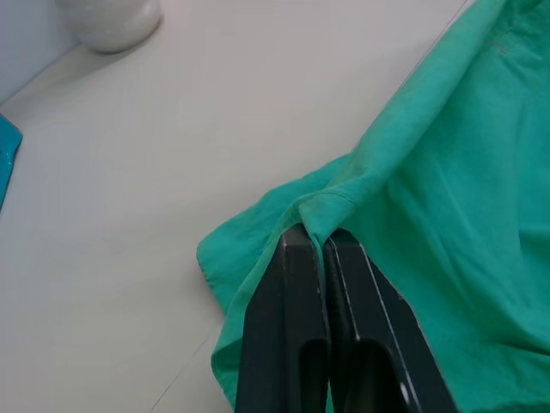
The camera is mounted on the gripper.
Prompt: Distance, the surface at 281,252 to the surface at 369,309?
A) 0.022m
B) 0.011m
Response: A)

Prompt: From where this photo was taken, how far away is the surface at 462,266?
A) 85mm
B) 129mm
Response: B)

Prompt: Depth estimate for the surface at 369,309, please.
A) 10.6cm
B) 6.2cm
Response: B)

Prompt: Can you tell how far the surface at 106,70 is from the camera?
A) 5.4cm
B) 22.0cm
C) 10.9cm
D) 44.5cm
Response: D)

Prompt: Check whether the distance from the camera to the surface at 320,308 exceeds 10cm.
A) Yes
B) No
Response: B)

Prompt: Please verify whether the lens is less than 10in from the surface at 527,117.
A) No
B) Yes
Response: B)

